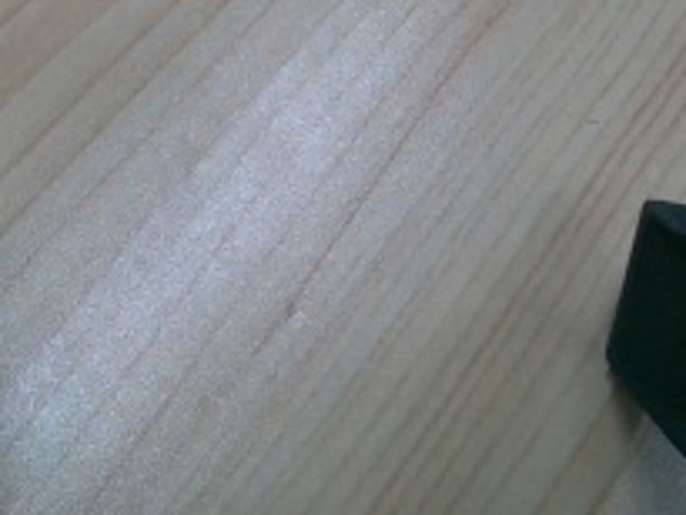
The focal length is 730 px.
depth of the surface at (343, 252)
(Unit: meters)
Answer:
I'd say 0.107 meters.
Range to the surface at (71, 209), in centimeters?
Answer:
The camera is 10.2 centimeters from the surface at (71, 209).
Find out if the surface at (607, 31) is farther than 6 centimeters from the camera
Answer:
Yes.
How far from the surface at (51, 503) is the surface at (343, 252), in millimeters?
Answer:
Roughly 52 millimeters in a straight line.
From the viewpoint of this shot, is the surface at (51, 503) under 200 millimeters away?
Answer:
Yes.
